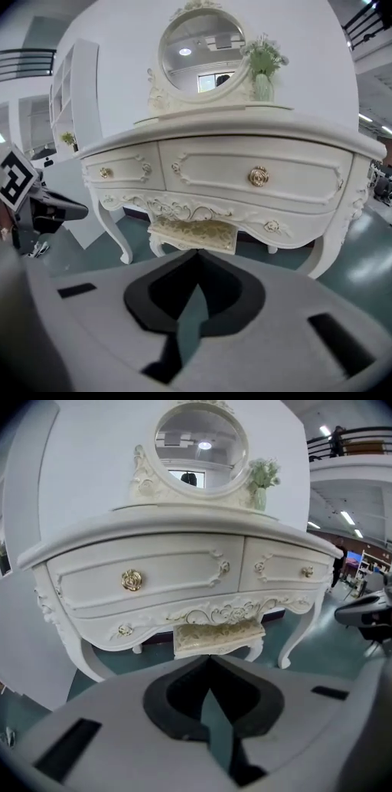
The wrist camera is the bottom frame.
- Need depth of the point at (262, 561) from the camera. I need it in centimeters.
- 22.0 centimeters.
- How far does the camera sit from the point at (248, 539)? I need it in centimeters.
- 19.5 centimeters.
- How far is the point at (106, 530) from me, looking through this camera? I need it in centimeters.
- 12.4 centimeters.
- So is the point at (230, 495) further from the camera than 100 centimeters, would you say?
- No.
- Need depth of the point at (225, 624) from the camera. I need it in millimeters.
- 412 millimeters.
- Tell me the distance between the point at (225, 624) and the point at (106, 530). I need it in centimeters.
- 41.7 centimeters.
